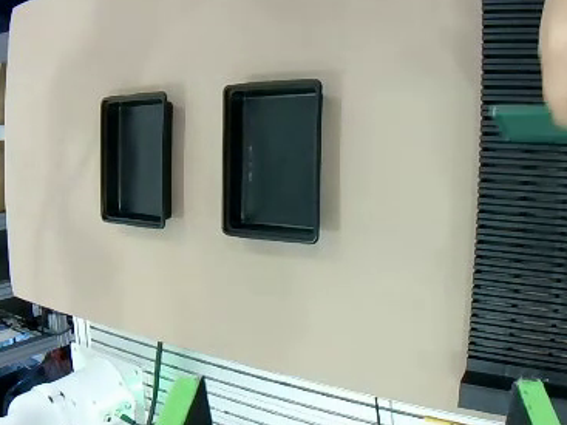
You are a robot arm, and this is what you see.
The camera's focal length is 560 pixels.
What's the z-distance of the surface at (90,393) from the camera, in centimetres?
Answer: 103.4 centimetres.
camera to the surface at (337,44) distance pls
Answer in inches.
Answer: 24.7 inches.
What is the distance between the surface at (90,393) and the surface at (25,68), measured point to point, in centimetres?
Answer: 65.1 centimetres.
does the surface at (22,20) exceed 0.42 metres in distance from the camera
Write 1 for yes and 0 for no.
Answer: 1
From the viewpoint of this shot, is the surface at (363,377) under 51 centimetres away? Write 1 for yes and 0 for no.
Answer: 0
